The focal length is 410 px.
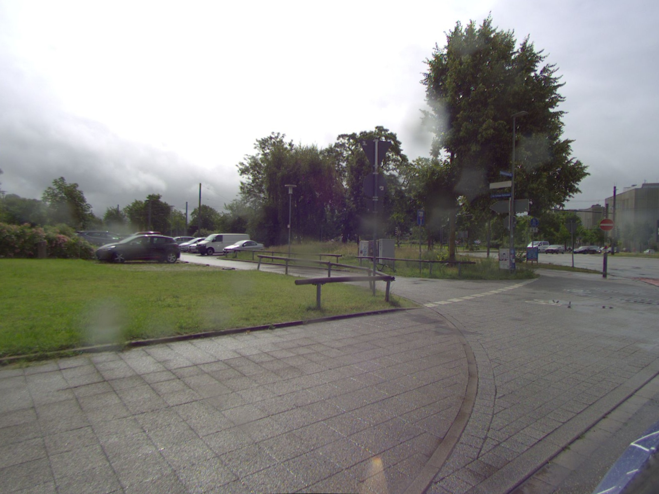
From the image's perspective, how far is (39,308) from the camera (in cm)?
619

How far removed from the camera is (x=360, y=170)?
38669mm

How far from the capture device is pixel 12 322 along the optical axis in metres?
5.32

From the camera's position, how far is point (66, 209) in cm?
3371

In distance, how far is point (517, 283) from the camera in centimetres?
1459

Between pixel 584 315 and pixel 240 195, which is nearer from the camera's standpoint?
pixel 584 315

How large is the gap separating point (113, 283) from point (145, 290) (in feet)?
6.94

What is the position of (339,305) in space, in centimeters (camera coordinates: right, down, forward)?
(18, 109, 795)

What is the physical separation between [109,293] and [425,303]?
6.71 meters

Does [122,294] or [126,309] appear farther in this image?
[122,294]

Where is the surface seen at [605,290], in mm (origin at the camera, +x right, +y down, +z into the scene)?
(8856, 1335, 13497)

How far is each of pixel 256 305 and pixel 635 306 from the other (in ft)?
29.3

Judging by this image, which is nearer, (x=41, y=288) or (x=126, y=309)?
(x=126, y=309)

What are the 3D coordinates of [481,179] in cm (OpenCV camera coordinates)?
(780, -334, 2124)

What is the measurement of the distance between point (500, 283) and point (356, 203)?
23198mm

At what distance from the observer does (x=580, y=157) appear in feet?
95.4

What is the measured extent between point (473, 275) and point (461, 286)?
14.5 ft

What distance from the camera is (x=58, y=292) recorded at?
8.01m

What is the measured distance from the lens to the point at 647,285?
15850 mm

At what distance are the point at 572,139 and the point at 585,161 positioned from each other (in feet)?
6.98

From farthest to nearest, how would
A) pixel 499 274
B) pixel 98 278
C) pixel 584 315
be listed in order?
1. pixel 499 274
2. pixel 98 278
3. pixel 584 315

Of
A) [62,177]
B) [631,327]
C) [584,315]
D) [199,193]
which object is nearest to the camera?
[631,327]

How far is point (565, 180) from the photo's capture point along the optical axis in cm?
2815
